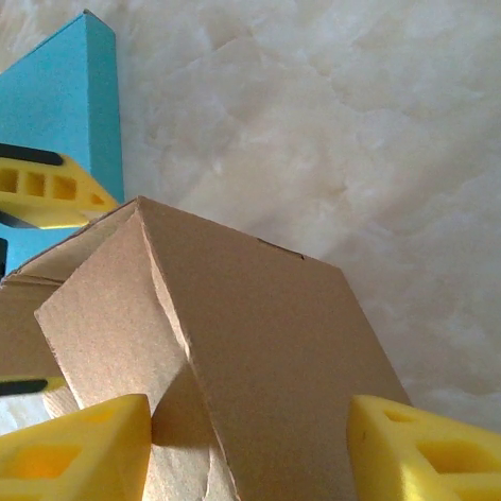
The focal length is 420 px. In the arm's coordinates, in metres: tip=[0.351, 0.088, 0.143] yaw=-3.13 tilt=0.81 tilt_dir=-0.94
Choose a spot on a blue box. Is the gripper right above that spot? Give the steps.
Blue box: pixel (55, 98)
Going straight down, the gripper lands at: (251, 417)
Gap right in the image ≈ -0.237 m
Gap up in the image ≈ 0.206 m
Image right, in the arm's axes = (cos(yaw), sin(yaw)) = (cos(-3.13), sin(-3.13)) = (-1.000, -0.012)
Image up, in the arm's axes = (-sin(yaw), cos(yaw)) = (0.012, -1.000)
Move = gap right · image right + gap up · image up = -0.237 · (-1.000, -0.012) + 0.206 · (0.012, -1.000) = (0.239, -0.203) m
Target = tip + move = (0.351, 0.088) + (0.239, -0.203) = (0.590, -0.115) m
Length of the move = √(0.239² + (-0.203)²) = 0.314 m
Lined up (within 0.02 m)? 0.314 ≥ 0.02, so no
